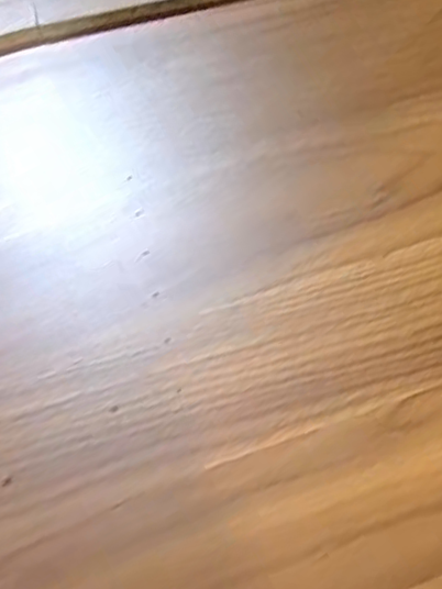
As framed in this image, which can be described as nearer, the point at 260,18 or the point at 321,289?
the point at 321,289

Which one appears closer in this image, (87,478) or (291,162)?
(87,478)

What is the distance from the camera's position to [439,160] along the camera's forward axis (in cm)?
44.9

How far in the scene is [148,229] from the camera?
0.455 metres

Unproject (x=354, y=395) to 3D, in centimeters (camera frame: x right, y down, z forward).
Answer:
(7.5, 5.6, 38.4)

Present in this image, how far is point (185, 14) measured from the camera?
0.548 m

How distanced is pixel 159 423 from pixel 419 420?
142 mm

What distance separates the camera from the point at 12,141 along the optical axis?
500mm

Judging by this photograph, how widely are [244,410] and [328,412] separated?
0.046 metres

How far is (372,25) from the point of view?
1.680 feet

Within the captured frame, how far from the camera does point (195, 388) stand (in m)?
0.399

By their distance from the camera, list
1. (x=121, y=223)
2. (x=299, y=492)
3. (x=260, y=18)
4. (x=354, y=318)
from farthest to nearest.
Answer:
(x=260, y=18), (x=121, y=223), (x=354, y=318), (x=299, y=492)

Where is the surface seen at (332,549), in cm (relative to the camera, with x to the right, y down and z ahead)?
(5.6, 12.3, 34.8)

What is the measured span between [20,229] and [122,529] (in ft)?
0.666

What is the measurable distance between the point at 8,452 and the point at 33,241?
133mm

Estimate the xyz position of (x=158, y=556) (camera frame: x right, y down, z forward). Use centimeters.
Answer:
(-2.8, 12.6, 36.1)

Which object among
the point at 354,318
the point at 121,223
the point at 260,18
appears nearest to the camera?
the point at 354,318

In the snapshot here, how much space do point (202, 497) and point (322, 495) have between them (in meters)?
0.061

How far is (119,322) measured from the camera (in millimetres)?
424

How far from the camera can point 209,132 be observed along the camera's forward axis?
48.3 cm

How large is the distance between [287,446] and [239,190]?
6.81 inches

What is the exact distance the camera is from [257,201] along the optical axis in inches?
17.69

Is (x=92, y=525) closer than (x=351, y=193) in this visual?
Yes
